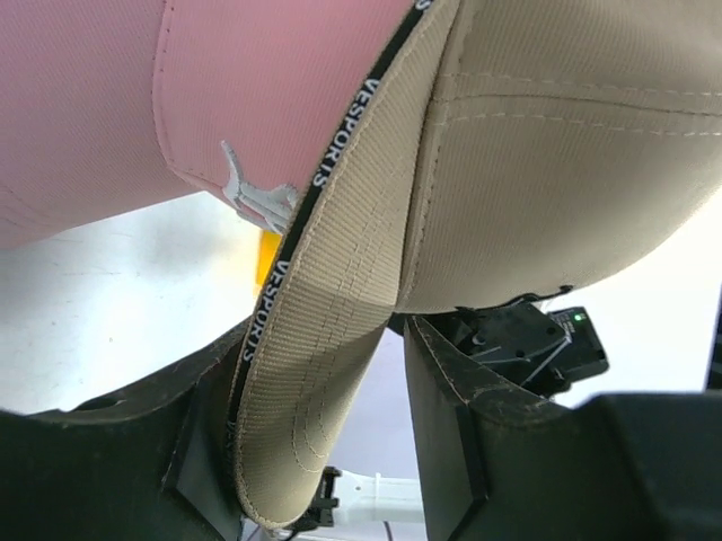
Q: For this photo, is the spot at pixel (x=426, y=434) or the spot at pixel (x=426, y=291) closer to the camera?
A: spot at pixel (x=426, y=434)
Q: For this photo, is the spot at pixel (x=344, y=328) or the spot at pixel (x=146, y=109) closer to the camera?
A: spot at pixel (x=344, y=328)
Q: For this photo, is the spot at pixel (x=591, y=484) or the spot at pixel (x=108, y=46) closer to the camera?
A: spot at pixel (x=591, y=484)
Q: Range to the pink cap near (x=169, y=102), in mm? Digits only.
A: 128
